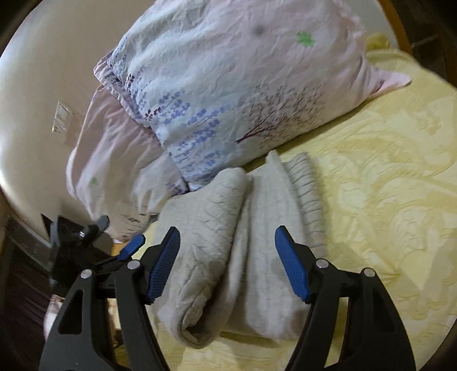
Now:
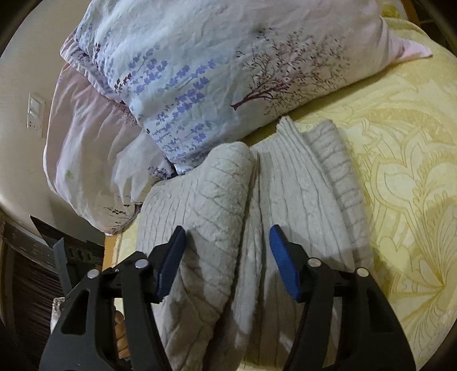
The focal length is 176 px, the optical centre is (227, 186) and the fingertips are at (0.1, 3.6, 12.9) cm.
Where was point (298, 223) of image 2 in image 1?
[272, 222]
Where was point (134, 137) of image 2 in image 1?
[156, 157]
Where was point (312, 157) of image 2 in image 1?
[286, 179]
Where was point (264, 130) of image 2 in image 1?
[259, 160]
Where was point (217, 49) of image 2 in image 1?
[226, 99]
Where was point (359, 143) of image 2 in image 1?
[327, 169]
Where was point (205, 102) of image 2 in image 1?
[216, 137]
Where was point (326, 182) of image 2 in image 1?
[293, 196]
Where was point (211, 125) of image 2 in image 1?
[220, 154]
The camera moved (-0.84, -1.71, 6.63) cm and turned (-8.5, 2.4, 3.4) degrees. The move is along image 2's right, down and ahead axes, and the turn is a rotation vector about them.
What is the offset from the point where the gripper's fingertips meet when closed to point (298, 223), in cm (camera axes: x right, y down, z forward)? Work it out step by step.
Match in image 1: (272, 222)
Lens distortion: too large to triangulate
Estimated depth ~ 11.6 cm
Right of the camera ~ 5.1 cm
Down from the camera ~ 2.6 cm
Offset = (right, down, depth) - fingertips = (5.1, 2.6, 11.6) - (0.1, 3.6, 12.9) = (5.0, -1.0, -1.3) cm
If I closed now, would that point be between the fingertips? maybe
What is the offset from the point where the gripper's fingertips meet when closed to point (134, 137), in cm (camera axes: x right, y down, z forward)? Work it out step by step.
Match in image 1: (156, 157)
Lens distortion: too large to triangulate
Estimated depth ~ 27.1 cm
Right of the camera ~ -16.6 cm
Down from the camera ~ -8.6 cm
Offset = (right, down, depth) - fingertips = (-16.6, -8.6, 27.1) - (0.1, 3.6, 12.9) = (-16.7, -12.2, 14.2) cm
If I closed now, would that point be between the fingertips? no
